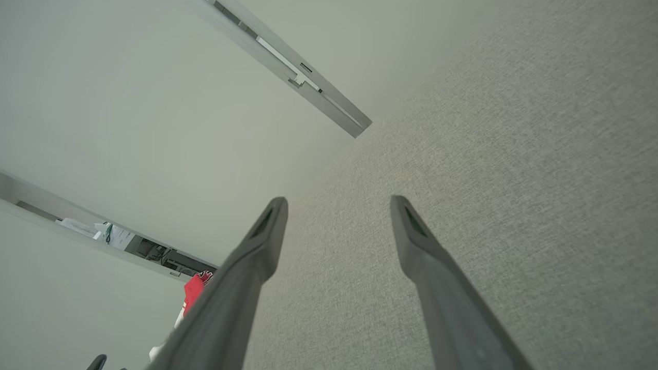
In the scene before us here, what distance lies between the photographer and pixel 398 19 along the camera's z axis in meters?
0.587

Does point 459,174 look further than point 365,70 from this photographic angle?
No

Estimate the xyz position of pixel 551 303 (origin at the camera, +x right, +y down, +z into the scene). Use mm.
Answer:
(121, 64, 135)

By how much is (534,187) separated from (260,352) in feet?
1.163

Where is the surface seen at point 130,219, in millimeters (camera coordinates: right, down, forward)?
(-835, 145, 1058)

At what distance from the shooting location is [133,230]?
1.106m

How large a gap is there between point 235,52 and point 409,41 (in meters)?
0.435

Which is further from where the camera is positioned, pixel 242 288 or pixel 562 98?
pixel 562 98

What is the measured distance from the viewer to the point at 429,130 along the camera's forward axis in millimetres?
288

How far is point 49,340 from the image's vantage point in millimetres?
667

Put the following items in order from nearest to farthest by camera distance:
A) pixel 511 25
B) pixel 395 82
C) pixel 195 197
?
pixel 511 25 < pixel 395 82 < pixel 195 197

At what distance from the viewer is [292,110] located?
739 mm

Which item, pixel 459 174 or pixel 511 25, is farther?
pixel 511 25

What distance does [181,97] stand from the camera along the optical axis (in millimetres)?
721

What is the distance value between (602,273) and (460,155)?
0.132 meters

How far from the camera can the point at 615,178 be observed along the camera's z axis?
13.6cm

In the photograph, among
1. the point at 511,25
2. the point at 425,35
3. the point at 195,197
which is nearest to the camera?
the point at 511,25

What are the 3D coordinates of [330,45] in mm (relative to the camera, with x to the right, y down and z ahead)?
(4, -347, 629)

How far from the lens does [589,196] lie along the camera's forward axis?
0.143m

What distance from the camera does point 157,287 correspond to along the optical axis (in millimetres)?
907

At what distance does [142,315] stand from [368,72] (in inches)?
41.25

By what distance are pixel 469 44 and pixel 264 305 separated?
463mm

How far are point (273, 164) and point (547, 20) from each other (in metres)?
0.747
